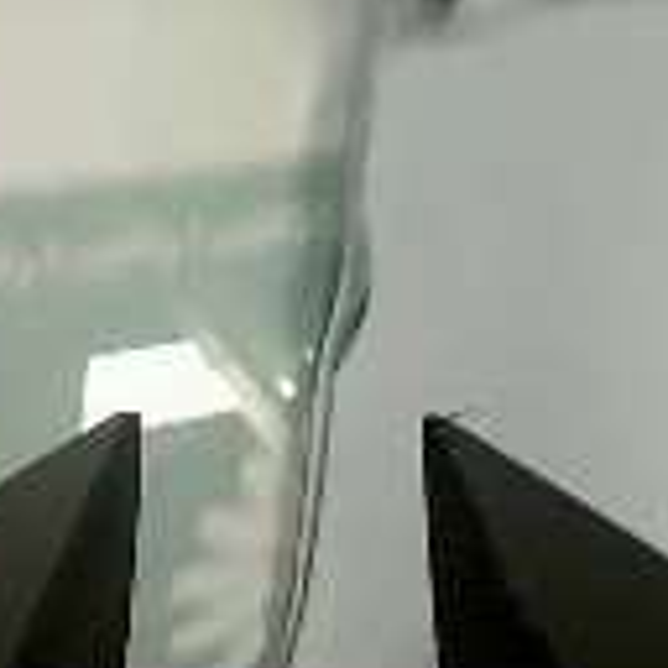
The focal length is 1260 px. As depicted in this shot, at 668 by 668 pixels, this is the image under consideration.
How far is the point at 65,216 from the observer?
262 millimetres

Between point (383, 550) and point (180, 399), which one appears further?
point (383, 550)

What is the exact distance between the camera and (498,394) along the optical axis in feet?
1.252

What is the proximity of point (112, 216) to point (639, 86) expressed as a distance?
0.165 metres

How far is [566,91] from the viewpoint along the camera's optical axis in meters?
0.337

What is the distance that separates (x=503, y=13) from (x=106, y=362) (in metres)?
0.130

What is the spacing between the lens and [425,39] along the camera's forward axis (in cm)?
29.9

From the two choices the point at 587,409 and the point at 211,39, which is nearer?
the point at 211,39

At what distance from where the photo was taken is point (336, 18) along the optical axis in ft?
0.919

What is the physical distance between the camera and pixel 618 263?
0.388m

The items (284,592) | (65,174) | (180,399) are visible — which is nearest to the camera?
(65,174)

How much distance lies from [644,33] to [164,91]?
5.94 inches

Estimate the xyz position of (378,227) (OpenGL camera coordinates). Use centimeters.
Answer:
(1.1, 2.7, -31.9)

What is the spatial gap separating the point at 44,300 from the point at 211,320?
0.148 ft

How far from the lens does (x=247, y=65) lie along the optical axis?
272 mm

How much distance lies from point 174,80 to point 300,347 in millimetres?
86

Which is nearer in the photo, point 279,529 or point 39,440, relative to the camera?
point 39,440

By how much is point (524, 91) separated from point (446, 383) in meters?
0.088

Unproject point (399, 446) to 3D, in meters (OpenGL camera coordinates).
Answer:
(0.019, -0.032, -0.366)

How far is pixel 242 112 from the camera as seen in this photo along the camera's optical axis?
27.7 cm

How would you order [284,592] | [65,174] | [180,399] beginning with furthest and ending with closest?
[284,592], [180,399], [65,174]

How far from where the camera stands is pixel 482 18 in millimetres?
307

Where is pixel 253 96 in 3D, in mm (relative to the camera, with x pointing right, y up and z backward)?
(-18, 53, -276)
